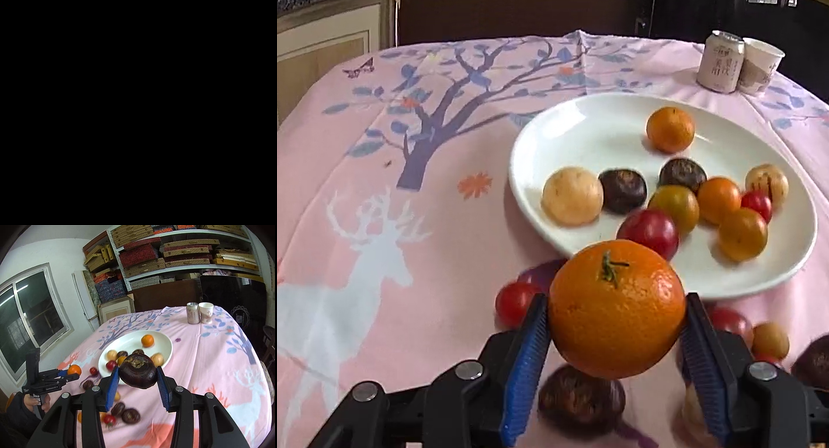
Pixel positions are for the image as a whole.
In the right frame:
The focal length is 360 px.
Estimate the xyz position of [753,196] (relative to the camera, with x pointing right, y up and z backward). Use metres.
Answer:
(0.158, 0.021, -0.253)

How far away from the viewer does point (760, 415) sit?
6.1 centimetres

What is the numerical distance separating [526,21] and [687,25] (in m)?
0.558

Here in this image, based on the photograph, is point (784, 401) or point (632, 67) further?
point (632, 67)

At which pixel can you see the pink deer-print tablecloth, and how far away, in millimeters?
[328,251], 237 millimeters

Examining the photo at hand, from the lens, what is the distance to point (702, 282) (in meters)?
0.223

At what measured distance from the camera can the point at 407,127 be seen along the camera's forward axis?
37.1 centimetres

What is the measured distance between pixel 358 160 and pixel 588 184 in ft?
0.786

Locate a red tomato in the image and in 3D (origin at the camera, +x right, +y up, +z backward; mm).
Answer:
(648, 232), at (57, -5, -209)

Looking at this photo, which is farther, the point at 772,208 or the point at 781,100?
the point at 781,100

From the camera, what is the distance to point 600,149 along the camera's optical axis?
33.0cm

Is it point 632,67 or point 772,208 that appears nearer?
point 772,208

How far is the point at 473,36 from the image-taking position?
1.083 meters

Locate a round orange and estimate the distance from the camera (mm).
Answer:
(617, 307), 97 mm

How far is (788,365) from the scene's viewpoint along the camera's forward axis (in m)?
0.180

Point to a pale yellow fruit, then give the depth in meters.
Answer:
(572, 196), 0.243 meters

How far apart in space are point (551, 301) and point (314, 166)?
332 millimetres

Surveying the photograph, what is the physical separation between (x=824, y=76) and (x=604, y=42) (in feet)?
4.204

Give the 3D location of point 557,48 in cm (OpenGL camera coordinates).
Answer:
(-0.1, 29.4, -55.3)

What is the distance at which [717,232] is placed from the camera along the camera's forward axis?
0.844ft

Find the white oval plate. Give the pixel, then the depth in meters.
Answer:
[597, 123], 0.347 meters

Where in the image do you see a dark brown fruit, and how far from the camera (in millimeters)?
(583, 400), 158 millimeters

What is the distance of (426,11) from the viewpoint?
3.271ft
